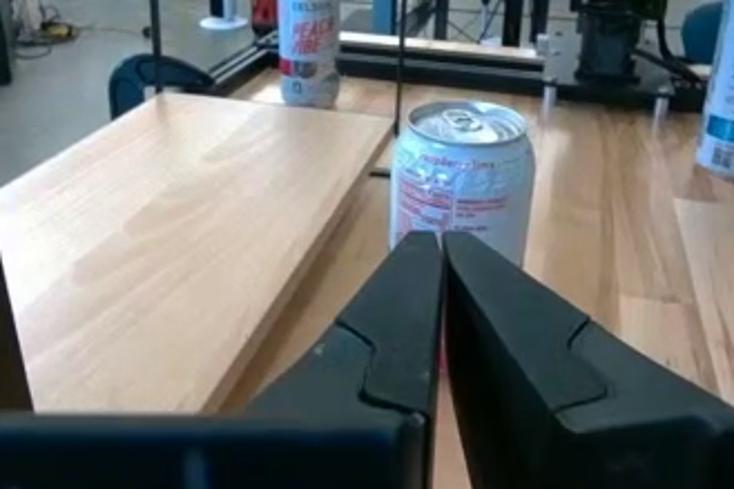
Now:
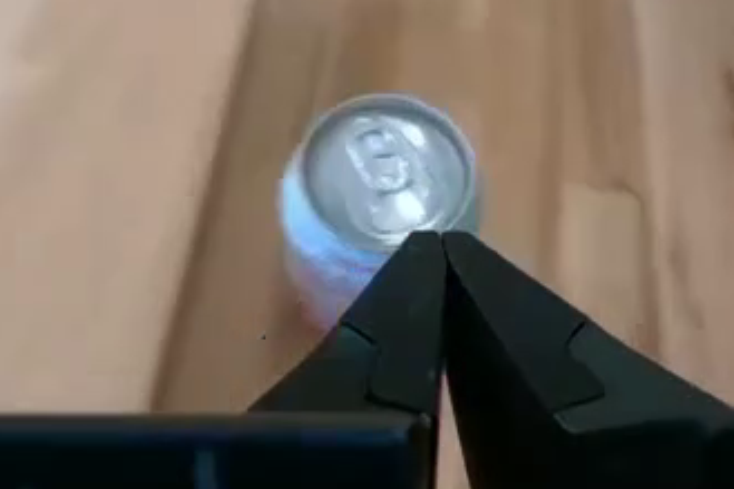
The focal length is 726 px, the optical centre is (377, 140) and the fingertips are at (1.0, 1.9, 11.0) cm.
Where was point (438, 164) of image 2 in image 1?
[504, 119]
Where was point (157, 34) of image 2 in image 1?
[299, 160]
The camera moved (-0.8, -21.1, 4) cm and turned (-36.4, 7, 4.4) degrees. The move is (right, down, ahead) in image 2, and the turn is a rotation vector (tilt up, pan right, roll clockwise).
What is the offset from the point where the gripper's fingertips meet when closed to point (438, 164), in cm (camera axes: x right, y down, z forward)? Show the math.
In image 1: (504, 119)
Lens distortion: small
With the camera's turn undone = (504, 119) rotated by (36.4, -7, -4.4) degrees = (409, -433)
Shift in y = -433 - 164 = -597 px
Pixels from centre = -433 - 140 = -573 px
Depth = (focal length * move down - pixels from centre * move ahead) / shift = (726 * (-21.1) - (-573) * 4) / (-597) = (-15318.6 - (-2292)) / (-597) = -13026.6 / (-597) = 21.8 cm
Right of the camera = (x - centre x) * depth / focal length = (438 - 377) * 21.8 / 726 = 1.8 cm
Down from the camera = (y - centre y) * depth / focal length = (164 - 140) * 21.8 / 726 = 0.7 cm
Offset = (right, down, depth) - fingertips = (1.8, 0.7, 21.8) - (1.0, 1.9, 11.0) = (0.8, -1.2, 10.8) cm
Would the fingertips close on that exact spot? no
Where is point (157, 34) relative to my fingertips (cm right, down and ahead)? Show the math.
In image 1: (299, 160)
Lens distortion: small
With the camera's turn undone = (299, 160) rotated by (36.4, -7, -4.4) degrees = (158, -359)
Shift in y = -359 - 34 = -393 px
Pixels from centre = -359 - 140 = -499 px
Depth = (focal length * move down - pixels from centre * move ahead) / shift = (726 * (-21.1) - (-499) * 4) / (-393) = (-15318.6 - (-1996)) / (-393) = -13322.6 / (-393) = 33.9 cm
Right of the camera = (x - centre x) * depth / focal length = (157 - 377) * 33.9 / 726 = -10.3 cm
Down from the camera = (y - centre y) * depth / focal length = (34 - 140) * 33.9 / 726 = -4.9 cm
Offset = (right, down, depth) - fingertips = (-10.3, -4.9, 33.9) - (1.0, 1.9, 11.0) = (-11.3, -6.8, 22.9) cm
Would the fingertips close on that exact spot? no
